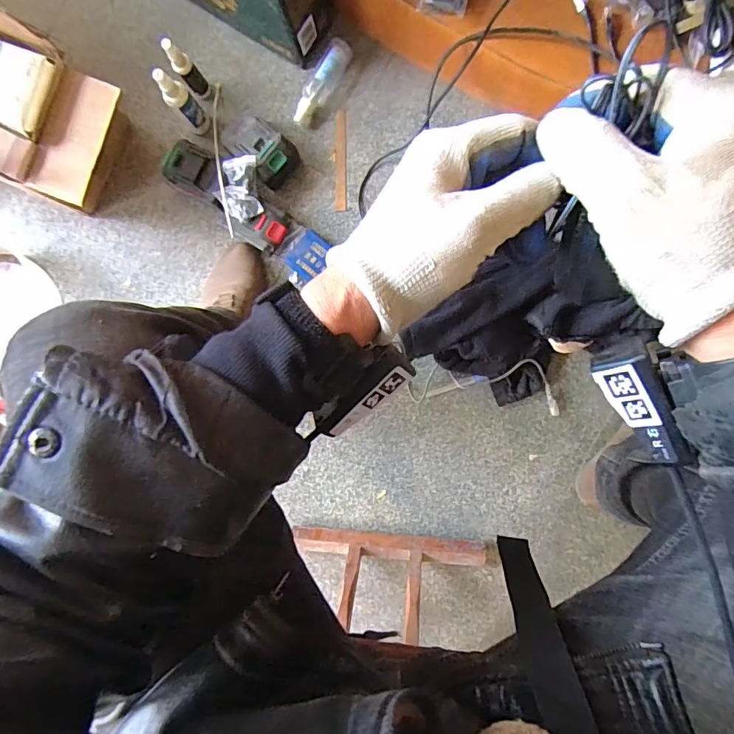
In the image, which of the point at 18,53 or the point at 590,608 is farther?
the point at 18,53

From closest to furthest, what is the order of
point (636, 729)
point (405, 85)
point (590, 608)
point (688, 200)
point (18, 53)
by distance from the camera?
point (688, 200), point (636, 729), point (590, 608), point (18, 53), point (405, 85)

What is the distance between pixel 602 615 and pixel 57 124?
815 mm

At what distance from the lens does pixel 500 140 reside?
0.769 feet

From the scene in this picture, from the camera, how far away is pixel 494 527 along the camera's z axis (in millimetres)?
738

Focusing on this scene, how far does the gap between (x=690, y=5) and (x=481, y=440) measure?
2.055 feet

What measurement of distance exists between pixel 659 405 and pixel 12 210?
3.116 feet

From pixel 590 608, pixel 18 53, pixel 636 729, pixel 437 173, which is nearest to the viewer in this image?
pixel 437 173

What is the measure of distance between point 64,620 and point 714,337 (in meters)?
0.313

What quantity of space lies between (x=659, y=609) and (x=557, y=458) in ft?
1.406

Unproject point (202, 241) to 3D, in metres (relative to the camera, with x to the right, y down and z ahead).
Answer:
(-0.271, -0.207, 0.774)

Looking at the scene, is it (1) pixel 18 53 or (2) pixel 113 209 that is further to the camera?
(2) pixel 113 209

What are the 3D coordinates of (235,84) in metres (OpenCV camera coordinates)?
(-0.212, -0.456, 0.759)

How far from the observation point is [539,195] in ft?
0.768

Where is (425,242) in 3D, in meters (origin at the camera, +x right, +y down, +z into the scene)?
(0.028, -0.059, 0.224)

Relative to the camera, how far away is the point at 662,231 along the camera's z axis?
20.2 cm

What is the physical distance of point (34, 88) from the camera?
0.602m

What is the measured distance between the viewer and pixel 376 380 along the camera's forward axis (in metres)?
0.287

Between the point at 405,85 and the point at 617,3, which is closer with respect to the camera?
the point at 617,3

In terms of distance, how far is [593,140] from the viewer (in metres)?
0.217

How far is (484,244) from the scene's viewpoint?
0.227 metres

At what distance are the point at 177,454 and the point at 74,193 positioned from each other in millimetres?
575

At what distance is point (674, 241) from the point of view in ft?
0.660
